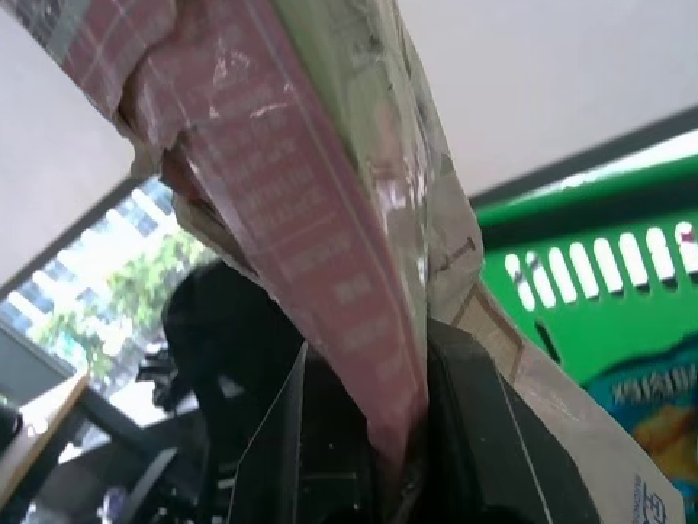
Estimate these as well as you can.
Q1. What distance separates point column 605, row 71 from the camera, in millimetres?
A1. 572 millimetres

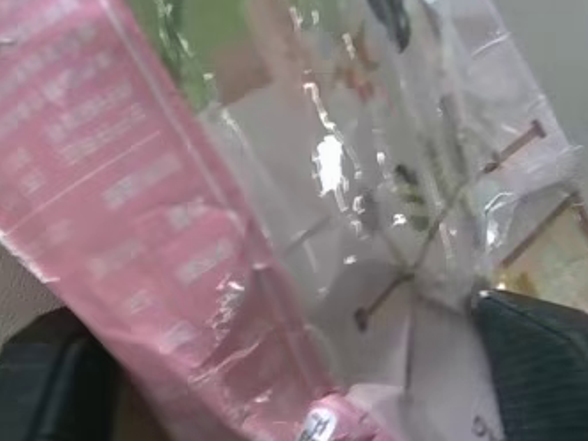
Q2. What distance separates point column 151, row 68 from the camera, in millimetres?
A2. 71 millimetres

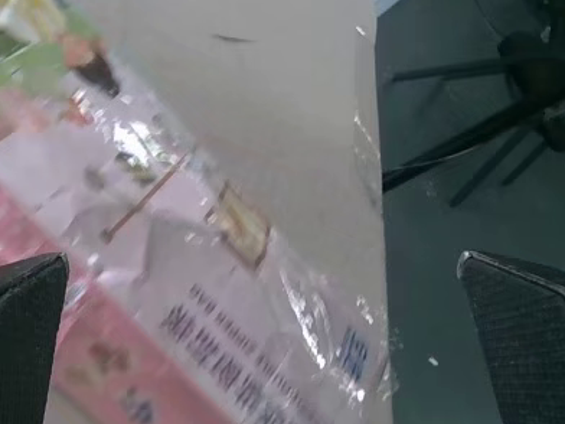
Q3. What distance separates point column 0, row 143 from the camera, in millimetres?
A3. 125 millimetres

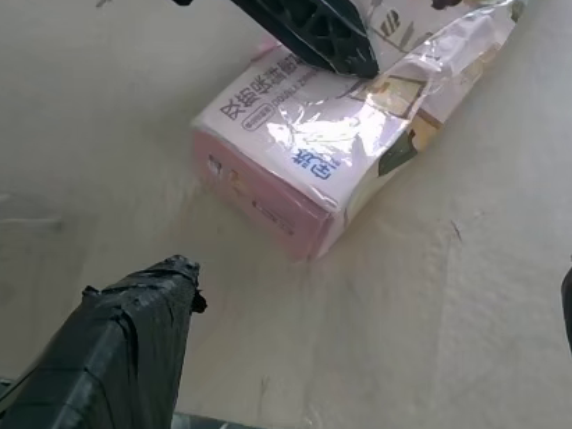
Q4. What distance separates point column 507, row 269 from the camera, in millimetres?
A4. 213 millimetres

